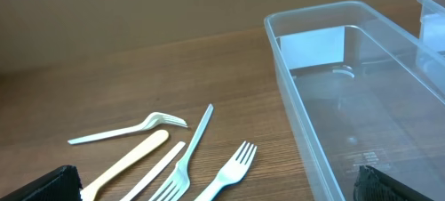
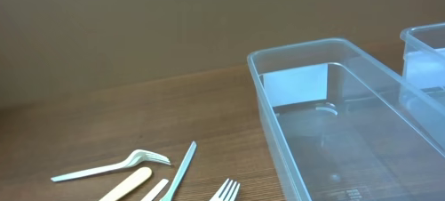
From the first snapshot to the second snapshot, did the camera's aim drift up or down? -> up
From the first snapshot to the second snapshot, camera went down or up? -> up
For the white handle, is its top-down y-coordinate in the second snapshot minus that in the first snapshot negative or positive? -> positive
